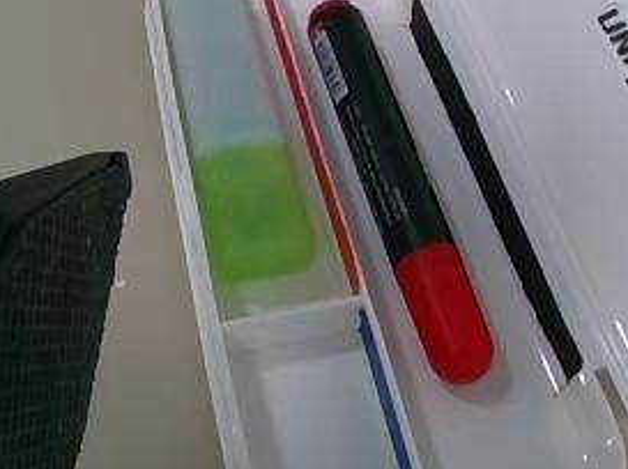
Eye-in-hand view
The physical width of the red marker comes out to seventeen millimetres.
